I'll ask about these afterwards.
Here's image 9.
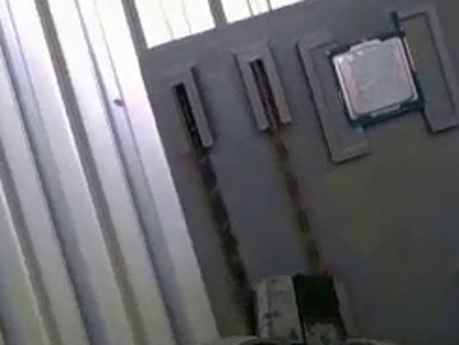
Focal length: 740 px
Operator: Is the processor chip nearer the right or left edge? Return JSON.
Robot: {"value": "right"}
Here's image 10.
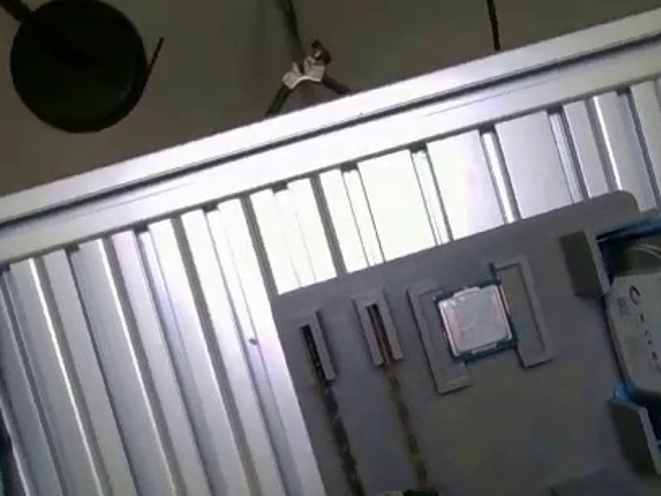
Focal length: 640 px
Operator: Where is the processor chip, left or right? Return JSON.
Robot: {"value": "right"}
